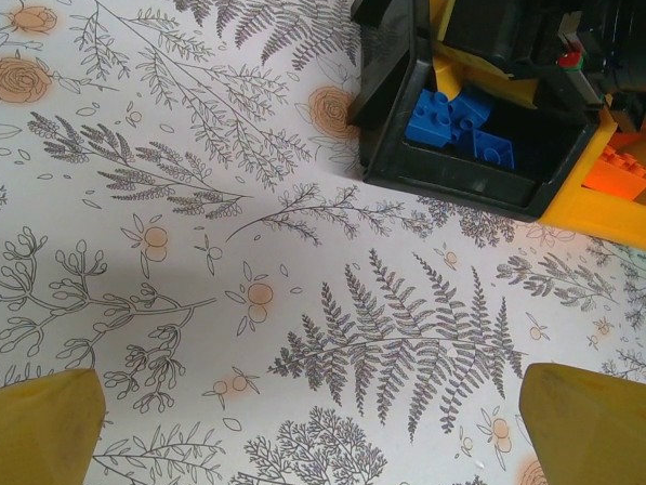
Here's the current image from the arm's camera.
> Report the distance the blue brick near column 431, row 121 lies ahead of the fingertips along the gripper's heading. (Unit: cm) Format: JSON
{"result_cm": 16.6}
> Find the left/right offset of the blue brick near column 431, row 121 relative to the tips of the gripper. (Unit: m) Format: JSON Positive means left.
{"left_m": -0.068}
